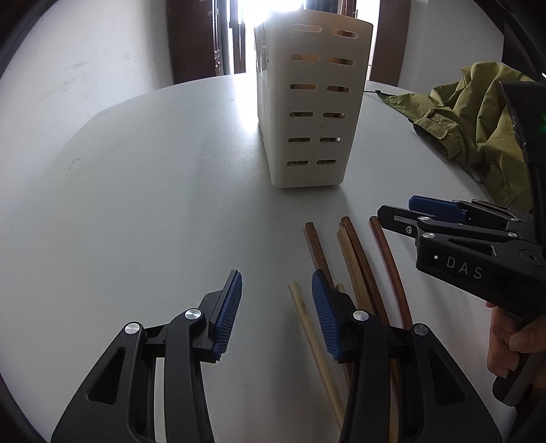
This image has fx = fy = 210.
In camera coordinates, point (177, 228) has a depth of 176 mm.
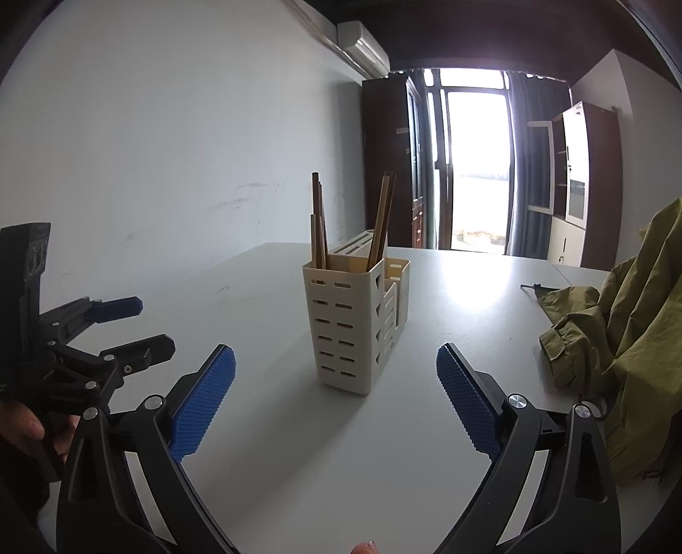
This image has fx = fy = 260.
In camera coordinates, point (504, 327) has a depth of 416 mm.
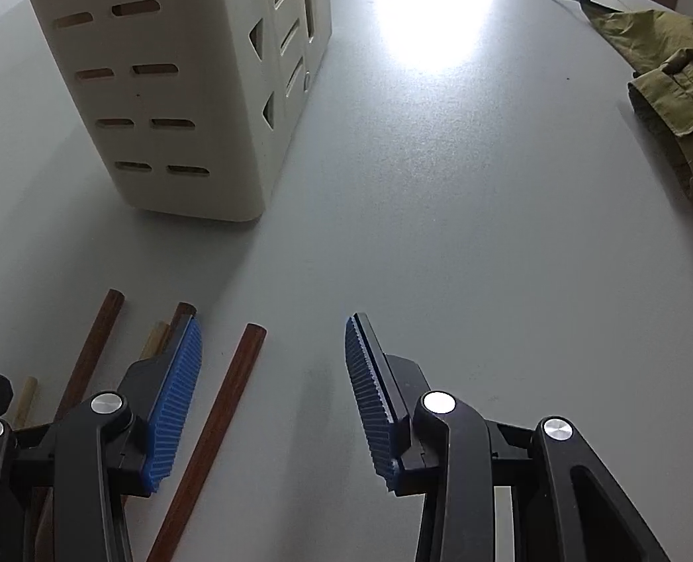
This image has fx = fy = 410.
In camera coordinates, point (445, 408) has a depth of 80 mm.
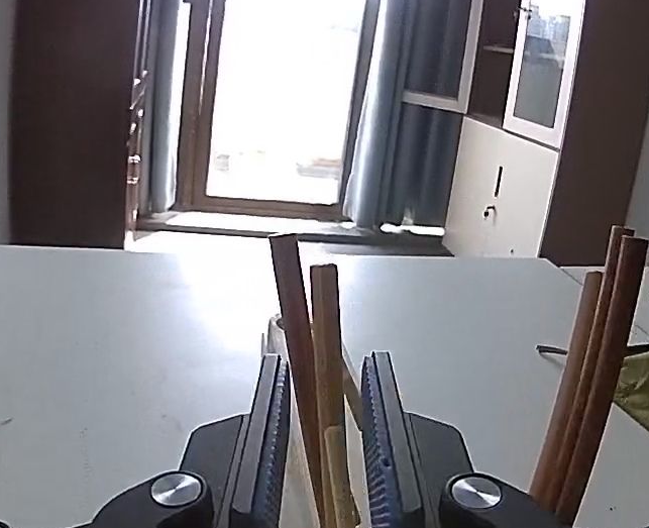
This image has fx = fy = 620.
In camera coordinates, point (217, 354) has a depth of 588 mm.
